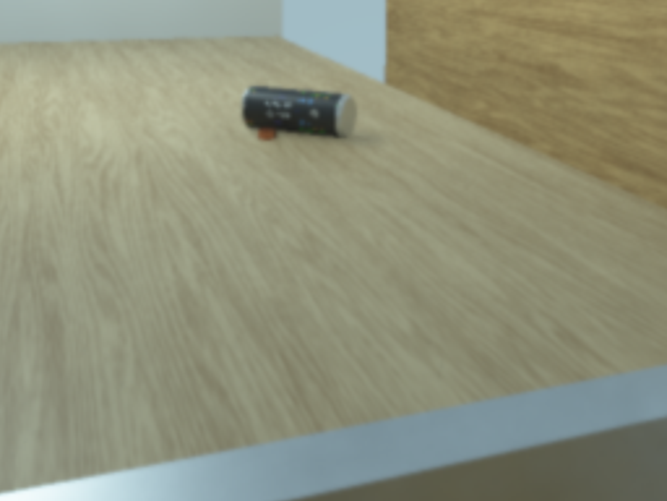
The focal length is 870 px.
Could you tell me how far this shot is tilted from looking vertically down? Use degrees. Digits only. 70
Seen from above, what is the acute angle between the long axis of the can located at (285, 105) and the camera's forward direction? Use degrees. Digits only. 65
